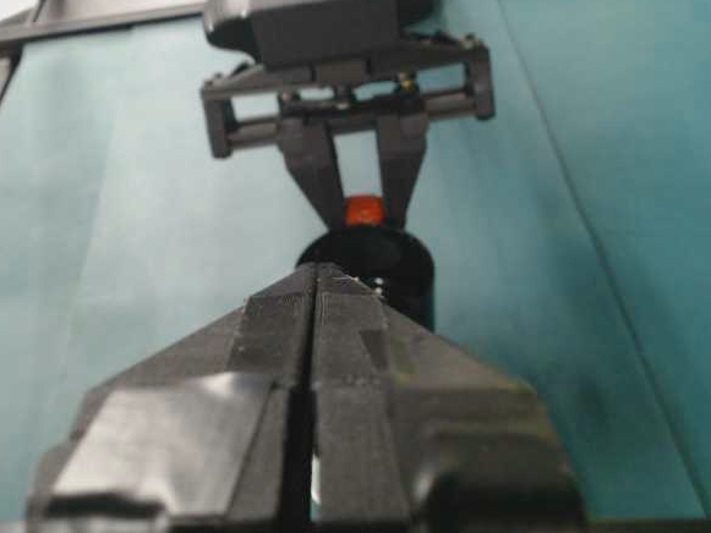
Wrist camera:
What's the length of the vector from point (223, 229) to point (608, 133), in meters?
0.29 m

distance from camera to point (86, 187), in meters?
0.59 m

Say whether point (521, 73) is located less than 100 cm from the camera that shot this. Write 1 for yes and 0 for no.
1

